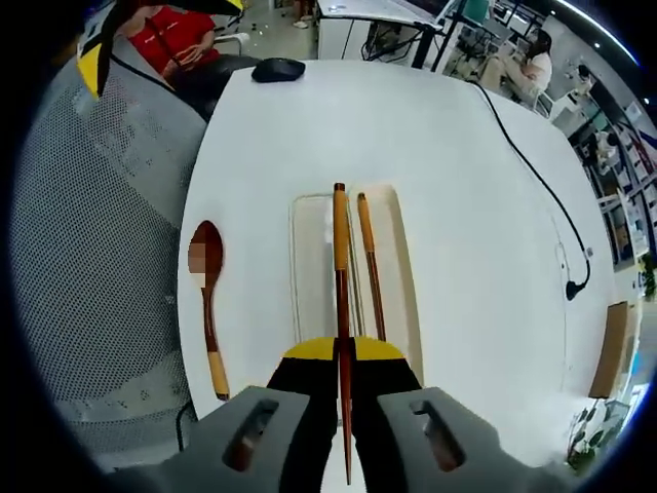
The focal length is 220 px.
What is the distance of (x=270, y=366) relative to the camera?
172 millimetres

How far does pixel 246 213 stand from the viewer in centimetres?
21.8

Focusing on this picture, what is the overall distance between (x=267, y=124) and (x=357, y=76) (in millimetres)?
205

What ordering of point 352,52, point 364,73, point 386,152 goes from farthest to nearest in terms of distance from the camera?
point 352,52
point 364,73
point 386,152

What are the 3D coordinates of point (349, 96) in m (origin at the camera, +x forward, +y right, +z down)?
(0.295, 0.016, -0.231)

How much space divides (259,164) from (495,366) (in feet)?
1.257

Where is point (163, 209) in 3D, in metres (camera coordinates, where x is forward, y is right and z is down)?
(0.201, -0.216, -0.038)

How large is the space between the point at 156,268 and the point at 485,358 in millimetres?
396

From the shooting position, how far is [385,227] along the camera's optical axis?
8.53 inches

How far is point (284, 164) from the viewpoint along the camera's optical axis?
0.790ft

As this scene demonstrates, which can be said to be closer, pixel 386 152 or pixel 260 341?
pixel 260 341

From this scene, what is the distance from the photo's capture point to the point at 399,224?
0.679 ft

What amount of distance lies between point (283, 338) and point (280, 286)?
50 millimetres

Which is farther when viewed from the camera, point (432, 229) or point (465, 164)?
point (465, 164)

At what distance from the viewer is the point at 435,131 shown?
0.284 m

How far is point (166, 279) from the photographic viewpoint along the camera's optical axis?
19.5 cm

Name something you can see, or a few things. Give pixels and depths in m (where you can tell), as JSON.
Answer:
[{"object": "black cable", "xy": [577, 289]}, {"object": "wooden spoon", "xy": [207, 308], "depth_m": 0.176}, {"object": "black mouse", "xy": [277, 69], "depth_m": 0.281}, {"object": "long cream cutlery case", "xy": [308, 257], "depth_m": 0.208}, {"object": "matching chopstick", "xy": [339, 257], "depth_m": 0.130}, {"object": "white table", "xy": [462, 236], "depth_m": 0.230}]

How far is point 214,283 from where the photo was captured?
0.610 feet
